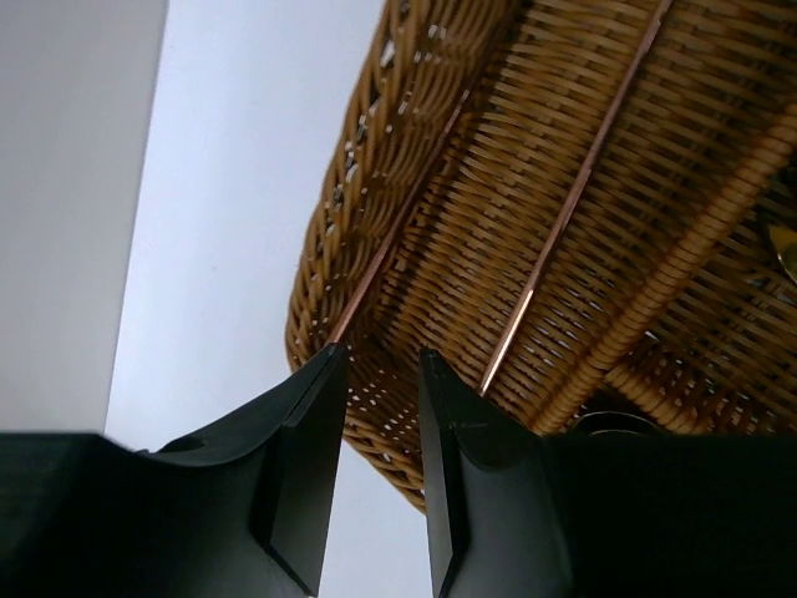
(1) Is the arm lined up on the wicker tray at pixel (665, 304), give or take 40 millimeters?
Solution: no
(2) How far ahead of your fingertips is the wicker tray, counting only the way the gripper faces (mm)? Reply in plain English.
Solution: Approx. 13 millimeters.
